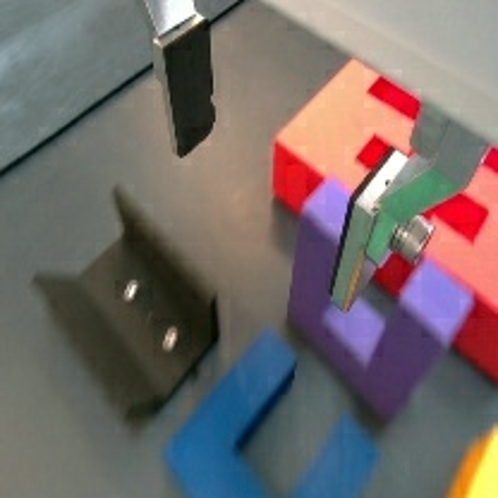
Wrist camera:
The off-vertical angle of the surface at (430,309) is 89 deg.
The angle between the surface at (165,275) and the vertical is 4 deg.
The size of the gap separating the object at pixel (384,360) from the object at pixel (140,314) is 6 centimeters.
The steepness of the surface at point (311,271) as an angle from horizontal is 90 deg.
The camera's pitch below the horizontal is 51 deg.
